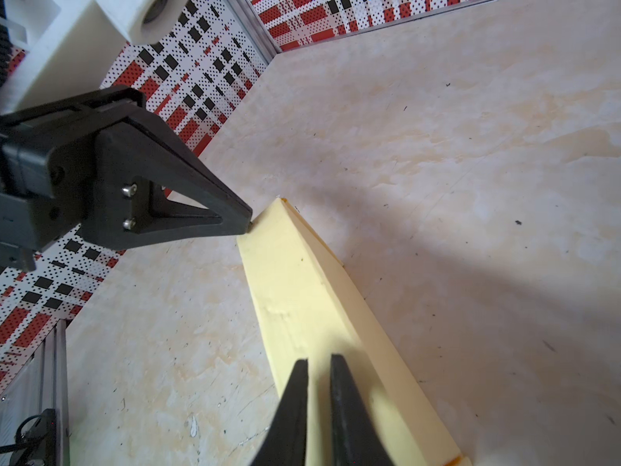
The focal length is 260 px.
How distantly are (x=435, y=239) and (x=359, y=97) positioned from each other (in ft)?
0.779

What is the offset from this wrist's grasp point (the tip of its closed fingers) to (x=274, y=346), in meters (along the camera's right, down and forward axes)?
(-0.018, 0.000, 0.025)

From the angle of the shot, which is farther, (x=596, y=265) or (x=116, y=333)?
(x=116, y=333)

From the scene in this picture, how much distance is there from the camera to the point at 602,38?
0.211 m

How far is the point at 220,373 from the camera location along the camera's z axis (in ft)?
0.868

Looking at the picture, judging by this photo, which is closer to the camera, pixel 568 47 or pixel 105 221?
pixel 105 221

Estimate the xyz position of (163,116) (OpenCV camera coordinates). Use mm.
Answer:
(-320, -239, 572)

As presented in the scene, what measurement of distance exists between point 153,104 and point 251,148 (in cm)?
27.2

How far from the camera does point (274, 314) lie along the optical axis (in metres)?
0.130

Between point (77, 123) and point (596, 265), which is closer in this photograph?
point (77, 123)

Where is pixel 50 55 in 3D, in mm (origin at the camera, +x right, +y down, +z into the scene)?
(-105, -67, 106)

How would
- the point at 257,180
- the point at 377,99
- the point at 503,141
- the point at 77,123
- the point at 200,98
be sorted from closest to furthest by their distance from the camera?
the point at 77,123, the point at 503,141, the point at 377,99, the point at 257,180, the point at 200,98

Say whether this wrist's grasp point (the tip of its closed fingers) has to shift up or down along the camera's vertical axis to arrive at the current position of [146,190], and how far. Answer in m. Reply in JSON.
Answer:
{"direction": "up", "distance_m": 0.071}

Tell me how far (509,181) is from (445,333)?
0.121 meters

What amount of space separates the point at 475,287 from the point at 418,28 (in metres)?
0.362

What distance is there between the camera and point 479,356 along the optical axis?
161 millimetres

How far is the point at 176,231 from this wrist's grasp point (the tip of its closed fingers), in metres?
0.114

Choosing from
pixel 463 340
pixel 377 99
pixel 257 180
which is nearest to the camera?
pixel 463 340

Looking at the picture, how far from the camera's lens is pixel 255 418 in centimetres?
22.2

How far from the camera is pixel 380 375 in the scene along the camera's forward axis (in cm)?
9.7

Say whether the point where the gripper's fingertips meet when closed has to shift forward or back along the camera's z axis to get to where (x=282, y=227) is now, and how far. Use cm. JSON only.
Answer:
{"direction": "forward", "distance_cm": 6.4}

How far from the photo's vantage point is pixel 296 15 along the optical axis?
0.557m

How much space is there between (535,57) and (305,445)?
0.342 m

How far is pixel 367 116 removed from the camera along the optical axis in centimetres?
33.1

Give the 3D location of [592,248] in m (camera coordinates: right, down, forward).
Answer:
(0.172, 0.009, 0.155)

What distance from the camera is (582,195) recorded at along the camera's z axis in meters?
0.170

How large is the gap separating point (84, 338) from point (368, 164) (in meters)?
0.534
